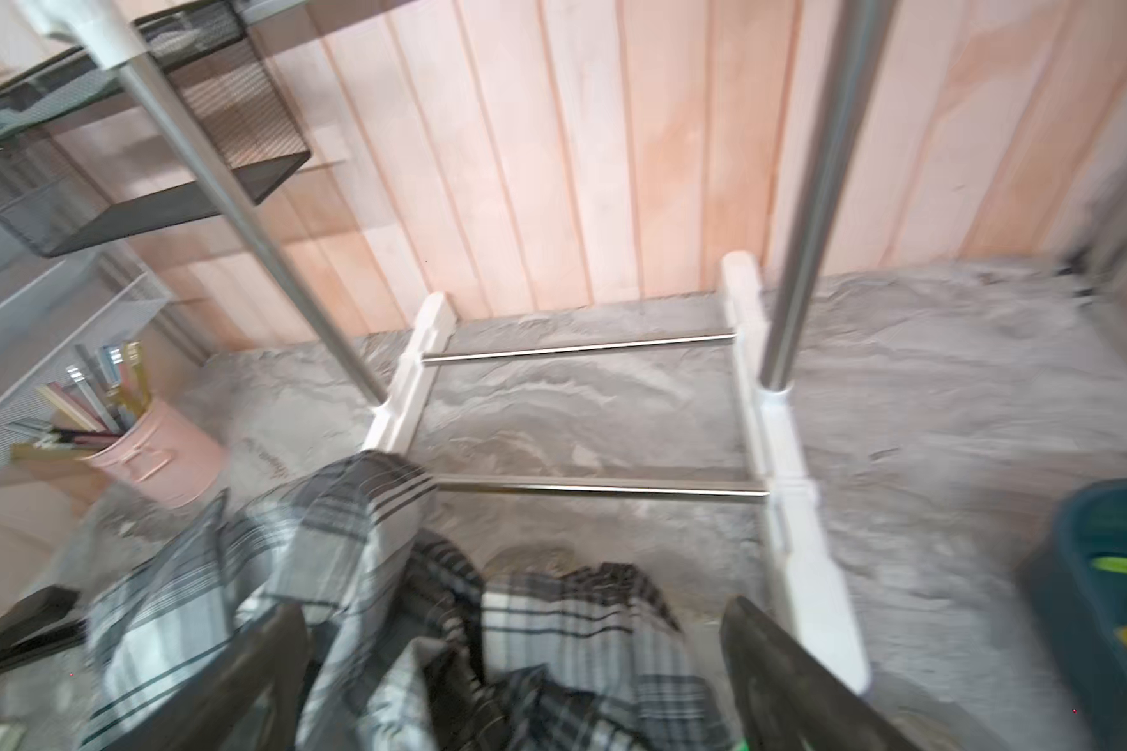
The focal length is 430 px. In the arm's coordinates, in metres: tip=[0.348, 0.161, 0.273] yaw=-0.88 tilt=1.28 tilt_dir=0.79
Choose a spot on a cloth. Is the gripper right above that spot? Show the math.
Cloth: at (338, 531)
Spot straight below the gripper: (615, 741)
Gap right in the picture ≈ -0.115 m
Gap up in the picture ≈ 0.070 m
Picture right, in the arm's axes = (cos(yaw), sin(yaw)) = (cos(-0.88), sin(-0.88)) = (0.637, -0.771)
Picture up, in the arm's axes = (-sin(yaw), cos(yaw)) = (0.771, 0.637)
Move = gap right · picture right + gap up · picture up = -0.115 · (0.637, -0.771) + 0.070 · (0.771, 0.637) = (-0.019, 0.133) m
New position = tip + move = (0.348, 0.161) + (-0.019, 0.133) = (0.329, 0.294) m
Distance to move = √((-0.019)² + 0.133²) = 0.134 m
Lined up (within 0.02 m)? 0.134 ≥ 0.02, so no
